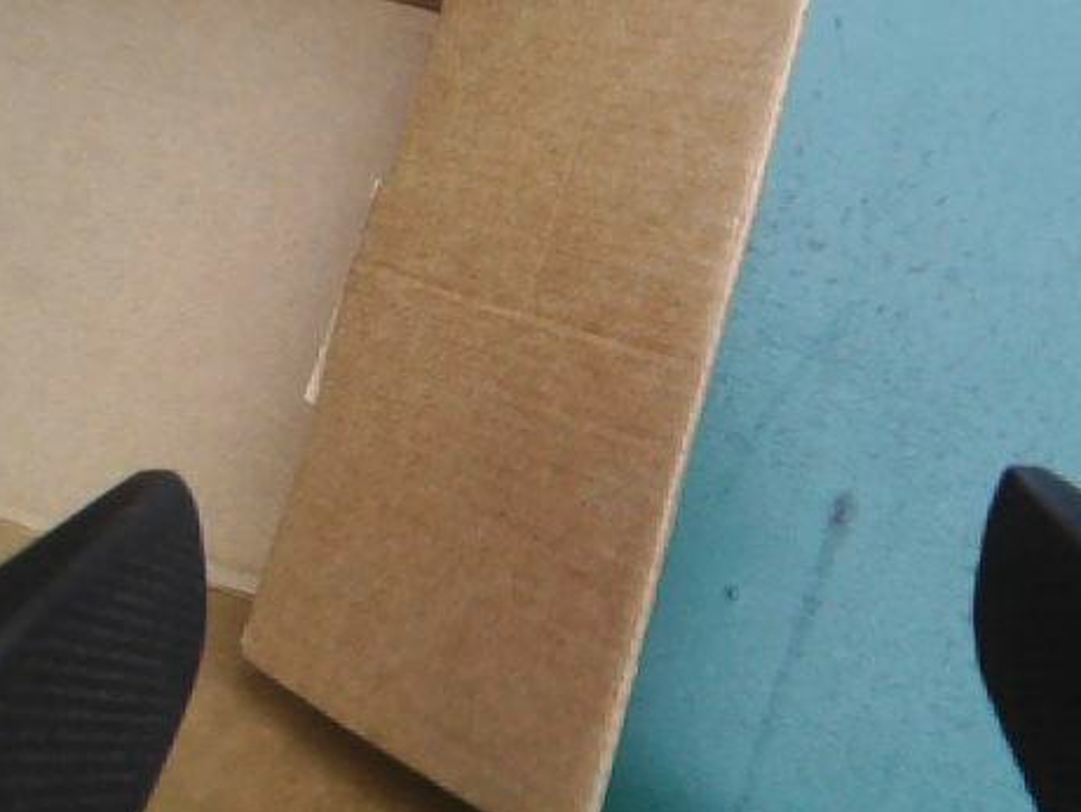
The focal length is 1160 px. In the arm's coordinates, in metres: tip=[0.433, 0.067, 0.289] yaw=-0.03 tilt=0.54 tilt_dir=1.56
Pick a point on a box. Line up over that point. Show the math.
Box: at (186, 8)
Spot straight below the gripper: (579, 490)
Offset right in the image ≈ -0.121 m
Offset up in the image ≈ 0.142 m
Image right, in the arm's axes = (cos(yaw), sin(yaw)) = (cos(-0.03), sin(-0.03)) = (1.000, -0.030)
Image up, in the arm's axes = (-sin(yaw), cos(yaw)) = (0.030, 1.000)
Move = offset right × image right + offset up × image up = -0.121 × (1.000, -0.030) + 0.142 × (0.030, 1.000) = (-0.117, 0.146) m
New position = tip + move = (0.433, 0.067) + (-0.117, 0.146) = (0.316, 0.213) m
Length of the move = √((-0.117)² + 0.146²) = 0.187 m
Lined up already (within 0.02 m)? 0.187 ≥ 0.02, so no
